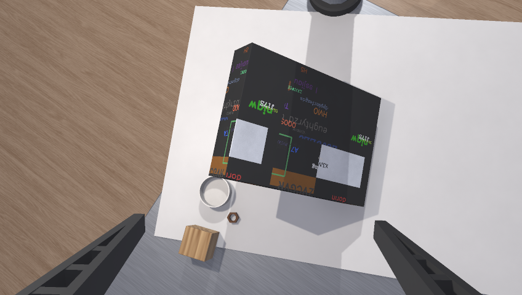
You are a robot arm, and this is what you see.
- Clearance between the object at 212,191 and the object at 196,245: 3.5 cm
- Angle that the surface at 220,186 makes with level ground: 0 degrees
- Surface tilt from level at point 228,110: 48 degrees
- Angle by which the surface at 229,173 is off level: 41 degrees
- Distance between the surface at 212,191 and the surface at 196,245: 9.0 cm
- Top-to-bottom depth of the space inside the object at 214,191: 1.5 cm
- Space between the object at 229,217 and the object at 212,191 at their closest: 1.5 cm
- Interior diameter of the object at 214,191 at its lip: 4.7 cm
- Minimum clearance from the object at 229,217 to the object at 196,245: 2.3 cm
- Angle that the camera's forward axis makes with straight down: 13 degrees
